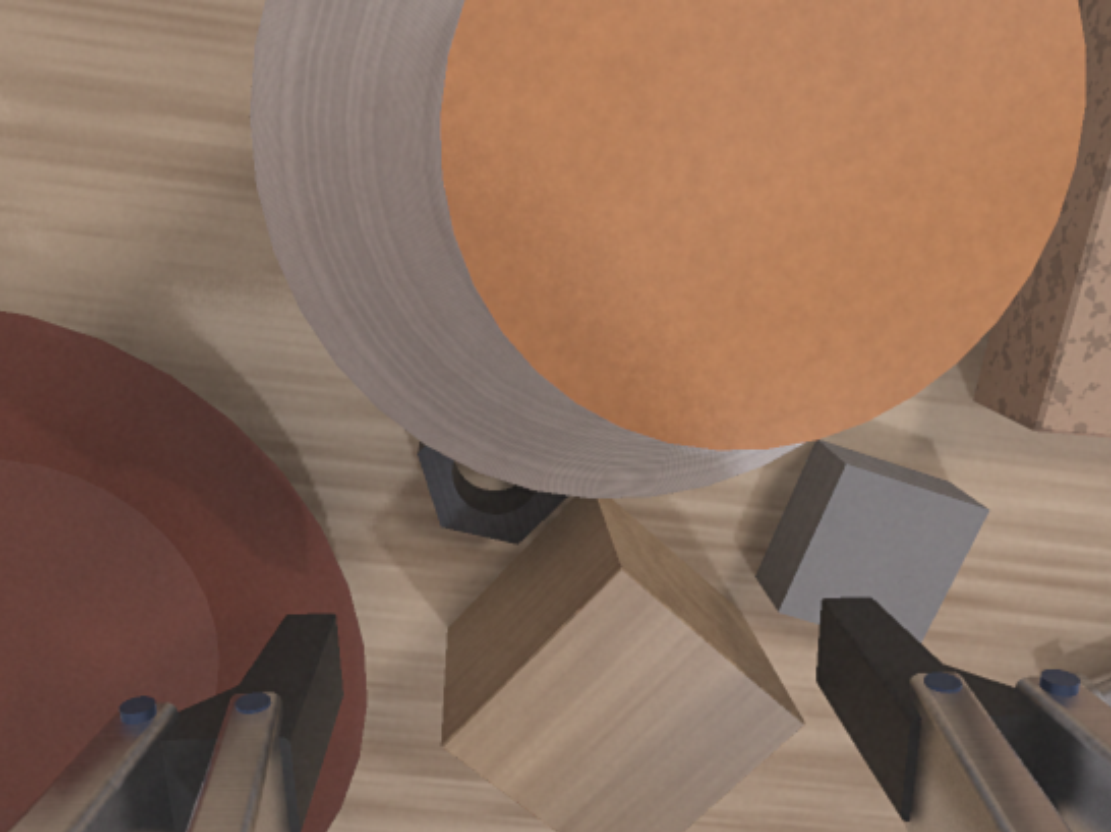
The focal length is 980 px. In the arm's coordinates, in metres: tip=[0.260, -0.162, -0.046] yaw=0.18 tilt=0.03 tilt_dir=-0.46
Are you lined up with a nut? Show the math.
Nut: at (481, 503)
Where the gripper would land: (558, 554)
Offset right in the image ≈ -0.015 m
Offset up in the image ≈ 0.015 m
Image right, in the arm's axes = (cos(yaw), sin(yaw)) = (cos(0.18), sin(0.18)) = (0.984, 0.179)
Image up, in the arm's axes = (-sin(yaw), cos(yaw)) = (-0.179, 0.984)
Move = offset right × image right + offset up × image up = -0.015 × (0.984, 0.179) + 0.015 × (-0.179, 0.984) = (-0.017, 0.012) m
Target = tip + move = (0.260, -0.162) + (-0.017, 0.012) = (0.243, -0.150) m
Distance to move = √((-0.017)² + 0.012²) = 0.021 m
Lined up (within 0.02 m)? 0.021 ≥ 0.02, so no
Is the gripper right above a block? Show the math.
Block: at (869, 538)
Where the gripper would land: (558, 554)
Offset right in the image ≈ 0.057 m
Offset up in the image ≈ 0.007 m
Image right, in the arm's axes = (cos(yaw), sin(yaw)) = (cos(0.18), sin(0.18)) = (0.984, 0.179)
Image up, in the arm's axes = (-sin(yaw), cos(yaw)) = (-0.179, 0.984)
Move = offset right × image right + offset up × image up = 0.057 × (0.984, 0.179) + 0.007 × (-0.179, 0.984) = (0.055, 0.017) m
Target = tip + move = (0.260, -0.162) + (0.055, 0.017) = (0.315, -0.145) m
Distance to move = √(0.055² + 0.017²) = 0.058 m
Lined up (within 0.02 m)? 0.058 ≥ 0.02, so no
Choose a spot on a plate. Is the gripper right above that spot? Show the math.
Plate: at (47, 584)
Where the gripper would land: (558, 554)
Offset right in the image ≈ -0.102 m
Offset up in the image ≈ -0.001 m
Image right, in the arm's axes = (cos(yaw), sin(yaw)) = (cos(0.18), sin(0.18)) = (0.984, 0.179)
Image up, in the arm's axes = (-sin(yaw), cos(yaw)) = (-0.179, 0.984)
Move = offset right × image right + offset up × image up = -0.102 × (0.984, 0.179) + (-0.001) × (-0.179, 0.984) = (-0.100, -0.019) m
Target = tip + move = (0.260, -0.162) + (-0.100, -0.019) = (0.160, -0.181) m
Distance to move = √((-0.100)² + (-0.019)²) = 0.102 m
Lined up (within 0.02 m)? 0.102 ≥ 0.02, so no
